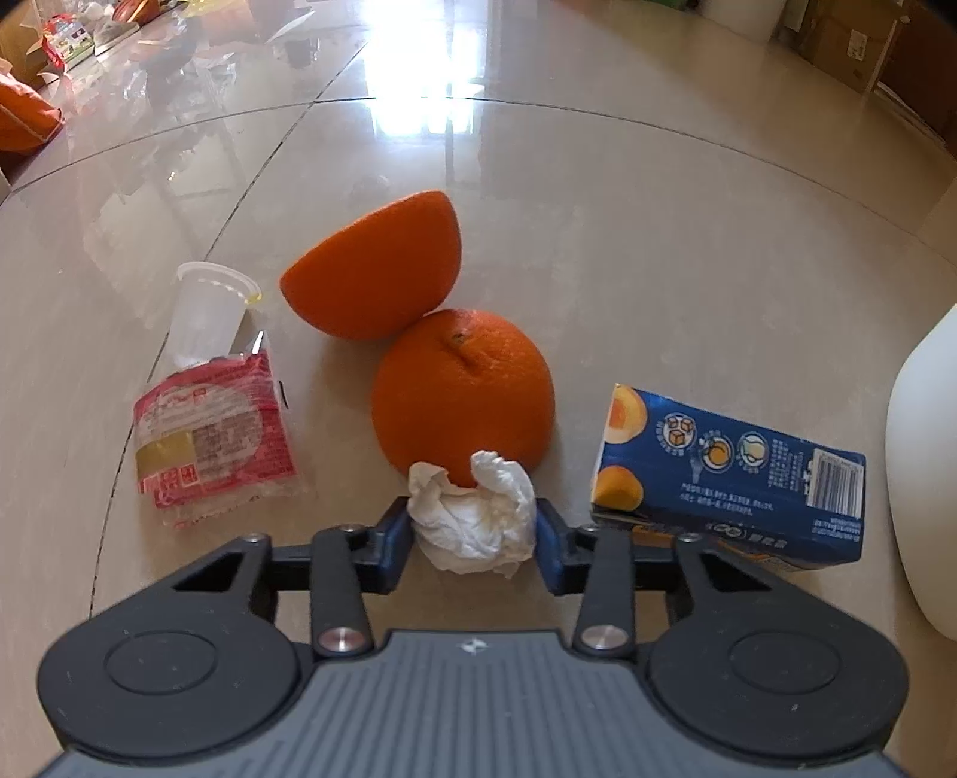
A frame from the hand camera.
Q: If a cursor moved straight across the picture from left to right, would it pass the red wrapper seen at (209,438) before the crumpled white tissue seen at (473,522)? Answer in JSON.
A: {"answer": "yes"}
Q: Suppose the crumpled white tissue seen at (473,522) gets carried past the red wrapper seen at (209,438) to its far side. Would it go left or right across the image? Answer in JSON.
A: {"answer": "left"}
